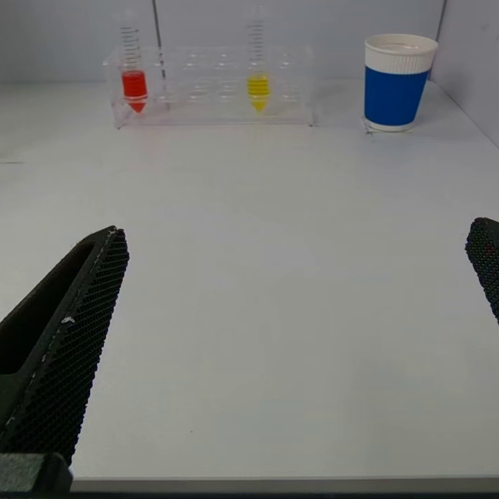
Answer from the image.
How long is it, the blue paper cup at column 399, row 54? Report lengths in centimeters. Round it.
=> 11 cm.
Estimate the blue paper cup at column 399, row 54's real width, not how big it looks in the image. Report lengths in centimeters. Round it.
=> 6 cm.
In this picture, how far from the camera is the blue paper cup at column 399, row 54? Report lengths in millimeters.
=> 455 mm.
